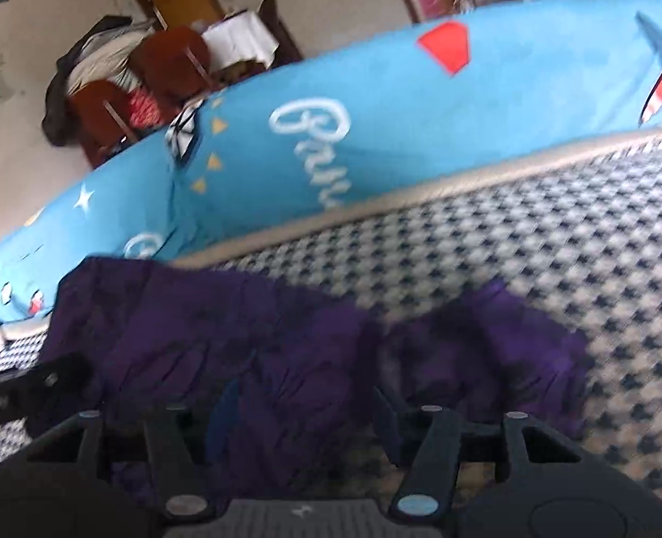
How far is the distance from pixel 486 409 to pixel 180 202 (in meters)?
0.431

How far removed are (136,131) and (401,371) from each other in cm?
179.7

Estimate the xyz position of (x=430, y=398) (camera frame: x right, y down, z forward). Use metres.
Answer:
(0.064, 0.080, 0.233)

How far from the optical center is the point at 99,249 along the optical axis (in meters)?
0.540

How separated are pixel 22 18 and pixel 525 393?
8.352 ft

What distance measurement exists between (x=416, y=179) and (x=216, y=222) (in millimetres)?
250

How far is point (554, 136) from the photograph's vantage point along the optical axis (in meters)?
0.380

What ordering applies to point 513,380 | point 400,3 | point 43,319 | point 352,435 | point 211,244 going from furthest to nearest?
point 400,3 → point 43,319 → point 211,244 → point 352,435 → point 513,380

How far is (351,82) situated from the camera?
402mm

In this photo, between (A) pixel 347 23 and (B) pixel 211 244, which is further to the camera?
(A) pixel 347 23

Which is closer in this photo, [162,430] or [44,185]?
[162,430]

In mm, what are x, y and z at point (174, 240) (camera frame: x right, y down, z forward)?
(-213, -42, 508)

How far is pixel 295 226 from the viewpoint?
1.511 ft

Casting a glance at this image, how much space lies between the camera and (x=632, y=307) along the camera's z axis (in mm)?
221

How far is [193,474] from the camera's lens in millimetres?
61

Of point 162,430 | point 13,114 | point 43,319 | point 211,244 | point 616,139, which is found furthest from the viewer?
point 13,114

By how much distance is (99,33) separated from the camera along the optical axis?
4.093ft

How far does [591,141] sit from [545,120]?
6.2 centimetres

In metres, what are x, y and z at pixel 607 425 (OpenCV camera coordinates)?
(0.167, 0.088, 0.177)

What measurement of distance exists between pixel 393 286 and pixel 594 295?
168 mm

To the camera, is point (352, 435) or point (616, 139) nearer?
point (352, 435)

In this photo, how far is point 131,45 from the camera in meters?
1.336

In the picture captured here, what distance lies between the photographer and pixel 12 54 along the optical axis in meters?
1.253
